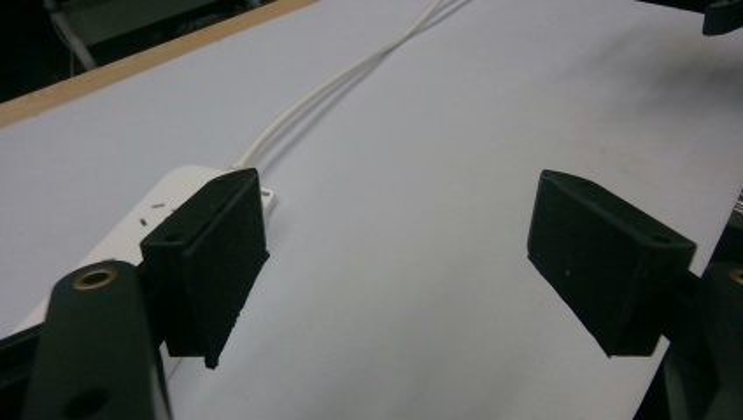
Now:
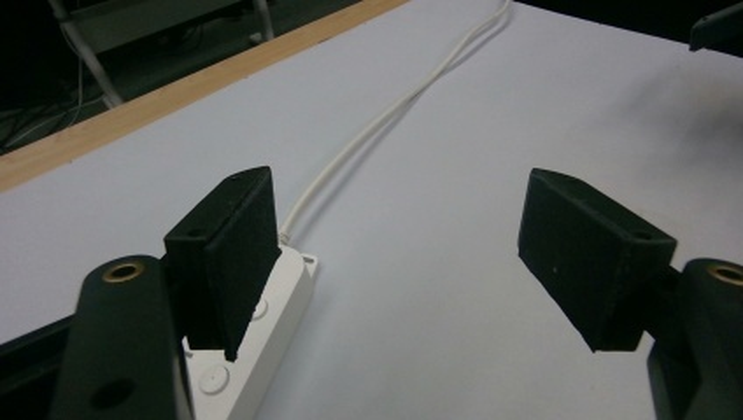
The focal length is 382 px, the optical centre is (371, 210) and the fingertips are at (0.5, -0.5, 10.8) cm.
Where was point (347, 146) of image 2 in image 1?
[311, 90]
